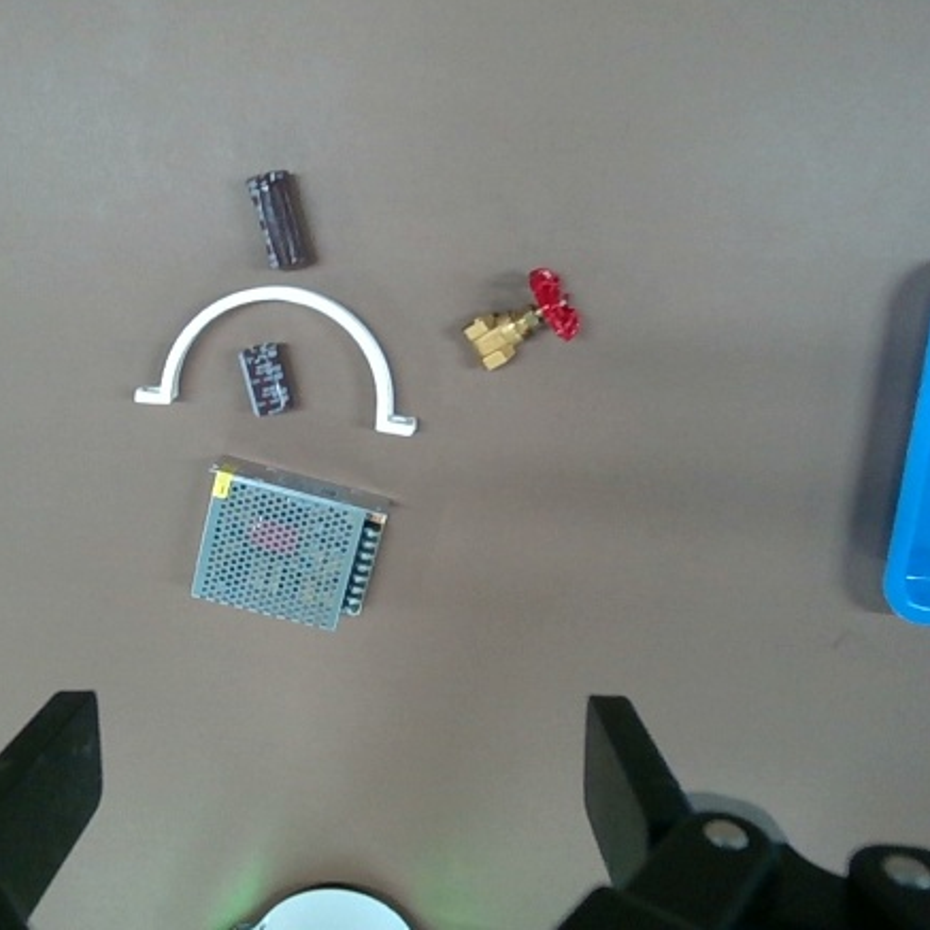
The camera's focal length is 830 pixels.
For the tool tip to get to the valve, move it 8.1 centimeters to the right, 9.2 centimeters up and 40.9 centimeters forward.
